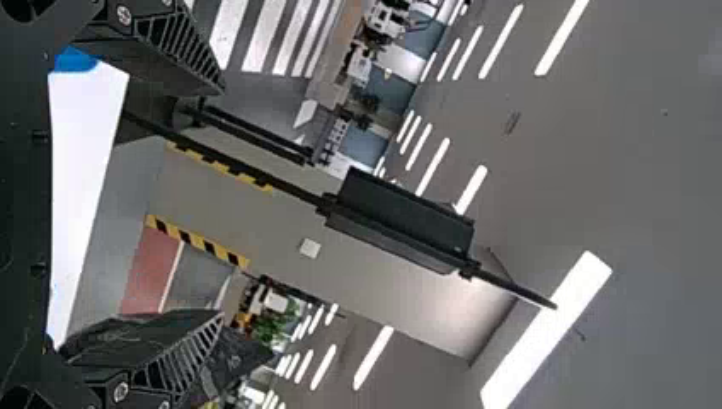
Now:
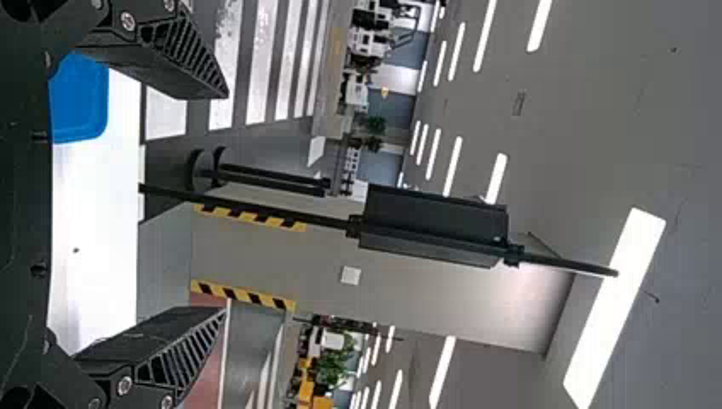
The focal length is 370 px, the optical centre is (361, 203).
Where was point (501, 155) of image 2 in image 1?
[482, 168]
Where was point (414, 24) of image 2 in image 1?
[434, 13]
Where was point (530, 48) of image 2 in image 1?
[537, 72]
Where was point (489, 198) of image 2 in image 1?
[460, 205]
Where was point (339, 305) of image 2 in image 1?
[291, 275]
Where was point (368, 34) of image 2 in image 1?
[386, 11]
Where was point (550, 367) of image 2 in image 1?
[473, 375]
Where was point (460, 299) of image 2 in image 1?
[408, 295]
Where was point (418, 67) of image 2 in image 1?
[426, 57]
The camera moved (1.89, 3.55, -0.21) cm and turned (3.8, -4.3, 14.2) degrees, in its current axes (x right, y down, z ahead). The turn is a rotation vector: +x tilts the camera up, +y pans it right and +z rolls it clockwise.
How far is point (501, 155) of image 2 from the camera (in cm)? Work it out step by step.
In image 1: (482, 168)
Lens distortion: small
With the camera's turn undone = (482, 168) rotated by (-3.8, 4.3, -14.2) degrees = (503, 159)
Disparity in y = 159 - 155 = 4 px, too small to triangulate
Estimated depth ~ 432.0 cm
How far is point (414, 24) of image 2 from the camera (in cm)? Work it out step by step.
In image 1: (434, 13)
Lens distortion: small
With the camera's turn undone = (434, 13) rotated by (-3.8, 4.3, -14.2) degrees = (415, 26)
Disparity in y = 26 - 24 = 2 px, too small to triangulate
Estimated depth ~ 1100.2 cm
